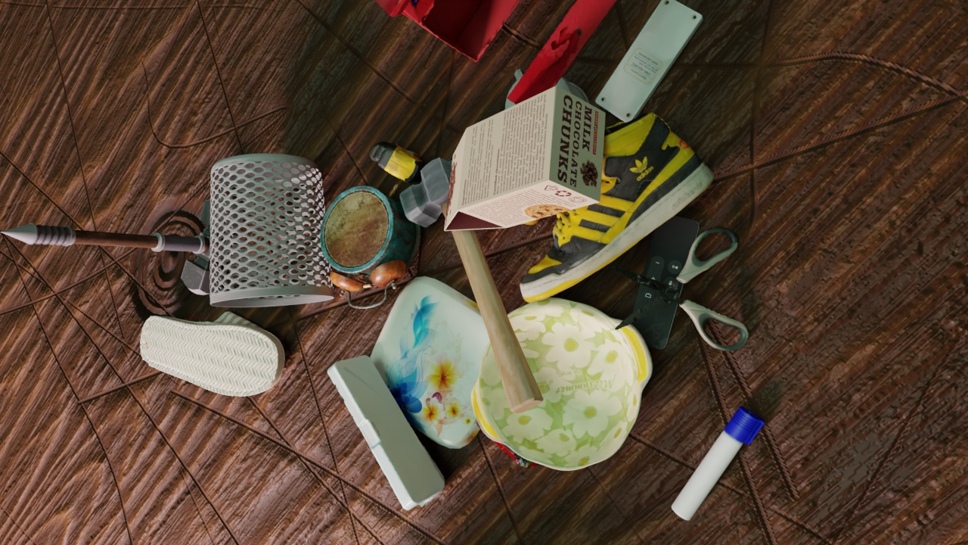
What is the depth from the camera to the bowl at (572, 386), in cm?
78.8
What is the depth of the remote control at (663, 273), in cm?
76.6
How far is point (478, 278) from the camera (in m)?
0.77
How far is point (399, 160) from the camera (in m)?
0.87
